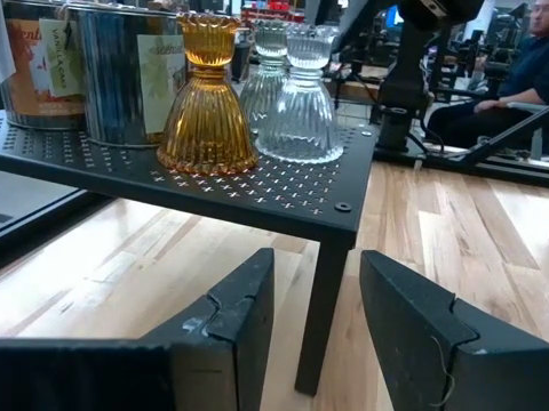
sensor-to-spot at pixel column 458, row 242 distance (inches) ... 17.7
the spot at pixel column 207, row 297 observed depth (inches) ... 3.0
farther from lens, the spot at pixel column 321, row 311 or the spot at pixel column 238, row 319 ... spot at pixel column 321, row 311
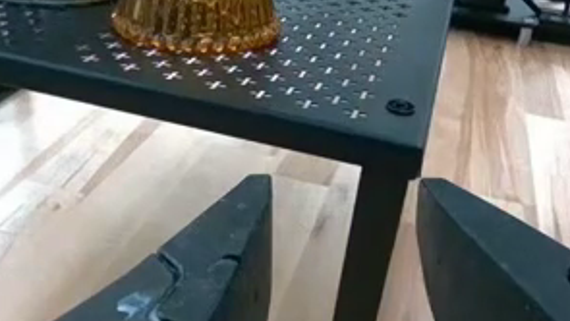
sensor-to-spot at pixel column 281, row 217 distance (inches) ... 14.8
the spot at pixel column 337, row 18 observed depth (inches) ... 10.9
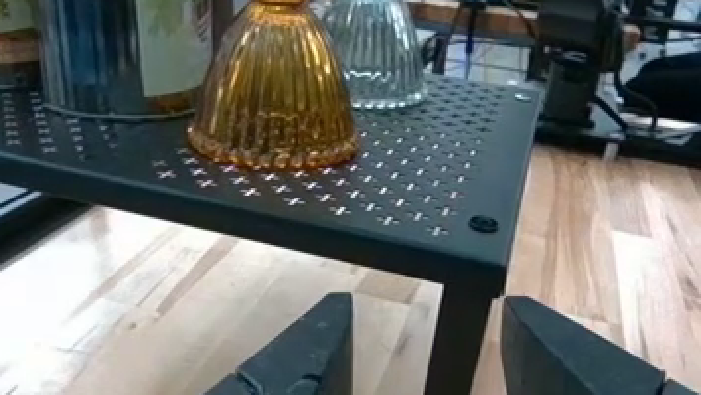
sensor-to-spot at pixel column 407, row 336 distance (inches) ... 14.6
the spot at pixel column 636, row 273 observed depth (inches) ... 18.0
